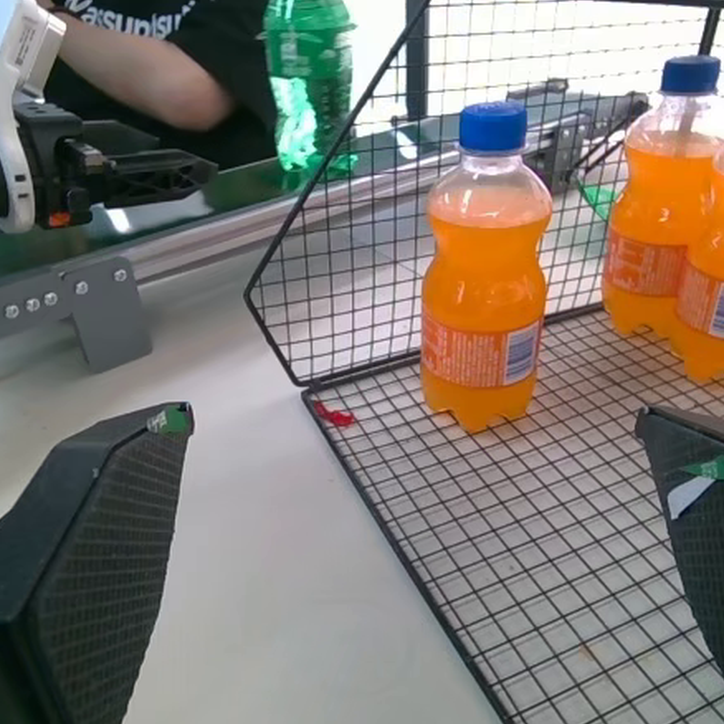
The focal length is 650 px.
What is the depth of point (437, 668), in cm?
23.8
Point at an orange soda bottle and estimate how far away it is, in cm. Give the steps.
Location: (658, 214)
Endpoints: (620, 331), (703, 57)
Apparent size = √((703 − 620)² + (331 − 57)²) = 286 px
Real size ≈ 15.7 cm
Distance = focal length × real size ÷ apparent size = 650 × 15.7 ÷ 286 = 35.7 cm
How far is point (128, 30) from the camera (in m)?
0.686
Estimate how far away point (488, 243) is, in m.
0.289
